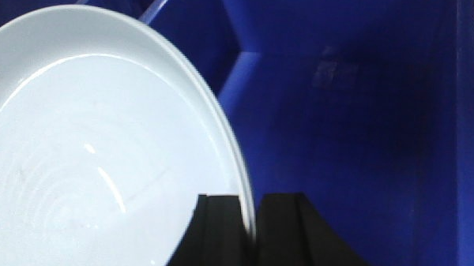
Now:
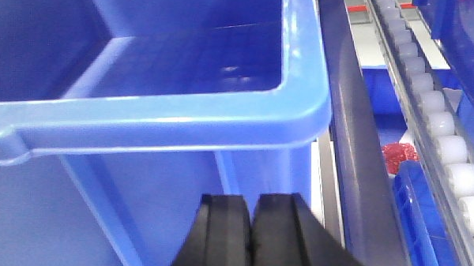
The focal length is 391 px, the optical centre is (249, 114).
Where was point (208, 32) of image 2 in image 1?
[336, 63]
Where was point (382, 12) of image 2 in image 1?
out of view
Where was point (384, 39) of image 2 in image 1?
out of view
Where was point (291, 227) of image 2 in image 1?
on the gripper
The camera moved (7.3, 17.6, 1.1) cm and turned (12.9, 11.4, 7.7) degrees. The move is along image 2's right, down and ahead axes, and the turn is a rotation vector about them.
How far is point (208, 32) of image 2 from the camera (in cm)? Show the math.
Same point in image 1: (336, 63)
Lens distortion: small
Without the rotation = (336, 63) rotated by (-12.9, -11.4, -7.7) degrees = (255, 146)
Disparity in y = 146 - 32 = 114 px
Pixels from centre = 146 - 114 = 32 px
Depth = (focal length · move down - pixels from centre · move ahead) / disparity = (391 · 17.6 - 32 · 1.1) / 114 = (6881.6 - 35.2) / 114 = 6846.4 / 114 = 60.1 cm
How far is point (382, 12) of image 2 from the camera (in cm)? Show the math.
Same point in image 1: out of view, so can't triangulate
Depth ≈ 59.9 cm
